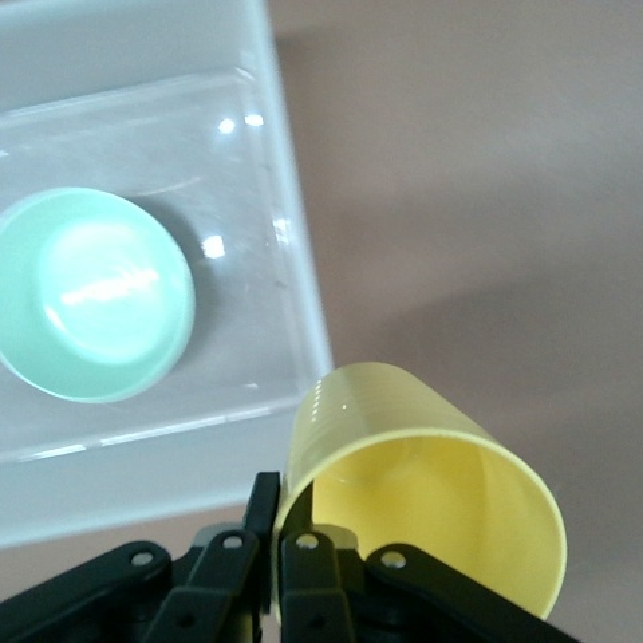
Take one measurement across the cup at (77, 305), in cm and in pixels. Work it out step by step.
Real size ≈ 12.4 cm
Endpoints: (37, 387), (129, 203)
Size in the image = sqrt((129 - 37)^2 + (387 - 203)^2) = 206 px
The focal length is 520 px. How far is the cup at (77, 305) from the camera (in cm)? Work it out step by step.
Depth = focal length * real size / size in the image = 520 * 12.4 / 206 = 31.3 cm
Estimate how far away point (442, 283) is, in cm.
34.2
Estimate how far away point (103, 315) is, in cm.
33.8
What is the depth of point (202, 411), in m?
0.350
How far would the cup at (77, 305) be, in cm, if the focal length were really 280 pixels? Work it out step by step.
Depth = focal length * real size / size in the image = 280 * 12.4 / 206 = 16.9 cm
